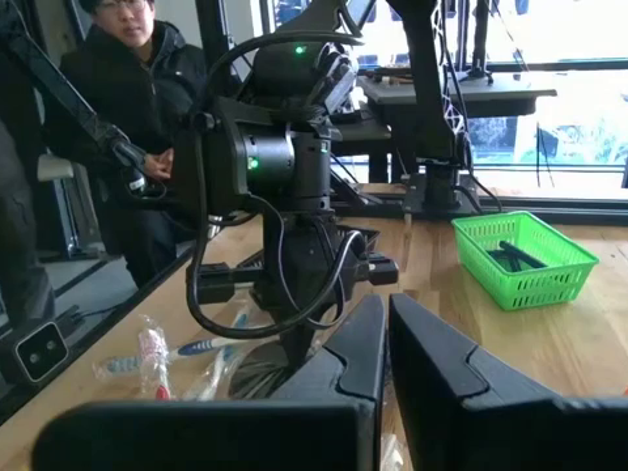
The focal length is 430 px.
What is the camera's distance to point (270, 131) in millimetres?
317

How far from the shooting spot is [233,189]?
28.3 cm

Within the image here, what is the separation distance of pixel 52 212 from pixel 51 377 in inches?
94.87

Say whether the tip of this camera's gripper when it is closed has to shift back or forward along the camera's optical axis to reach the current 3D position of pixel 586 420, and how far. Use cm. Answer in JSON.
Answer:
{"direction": "back", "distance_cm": 7.6}

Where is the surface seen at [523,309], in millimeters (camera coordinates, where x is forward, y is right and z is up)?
(452, 234, -83)

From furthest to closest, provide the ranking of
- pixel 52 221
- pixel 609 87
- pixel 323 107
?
pixel 609 87 → pixel 52 221 → pixel 323 107

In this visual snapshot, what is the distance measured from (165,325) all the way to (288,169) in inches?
10.38

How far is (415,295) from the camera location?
0.50m

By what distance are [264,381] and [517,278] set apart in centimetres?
27.1

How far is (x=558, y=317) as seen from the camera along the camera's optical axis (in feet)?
1.42

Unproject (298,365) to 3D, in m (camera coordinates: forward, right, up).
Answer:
(0.384, -0.013, -0.117)

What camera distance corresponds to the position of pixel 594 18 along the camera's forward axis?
107.65 inches

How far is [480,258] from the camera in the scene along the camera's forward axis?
475 millimetres

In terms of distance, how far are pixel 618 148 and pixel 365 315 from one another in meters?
3.68

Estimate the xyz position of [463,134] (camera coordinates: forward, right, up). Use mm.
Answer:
(633, 231, 156)

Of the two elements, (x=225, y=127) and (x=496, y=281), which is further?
(x=496, y=281)

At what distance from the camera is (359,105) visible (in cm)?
123.0

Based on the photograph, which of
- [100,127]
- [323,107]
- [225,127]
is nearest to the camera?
[225,127]

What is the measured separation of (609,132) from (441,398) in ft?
12.01

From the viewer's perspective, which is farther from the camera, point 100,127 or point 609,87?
point 609,87

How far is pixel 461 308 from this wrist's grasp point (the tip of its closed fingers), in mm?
394

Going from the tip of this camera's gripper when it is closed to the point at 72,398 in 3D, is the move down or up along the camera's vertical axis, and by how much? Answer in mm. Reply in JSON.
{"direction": "down", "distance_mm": 128}

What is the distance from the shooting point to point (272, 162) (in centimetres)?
31.3

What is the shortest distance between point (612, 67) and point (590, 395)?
3.37m

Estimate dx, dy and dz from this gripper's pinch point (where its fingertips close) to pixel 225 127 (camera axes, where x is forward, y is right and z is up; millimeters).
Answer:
(176, -78, 89)

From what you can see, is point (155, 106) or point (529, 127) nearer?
point (155, 106)

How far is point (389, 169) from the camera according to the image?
1087 millimetres
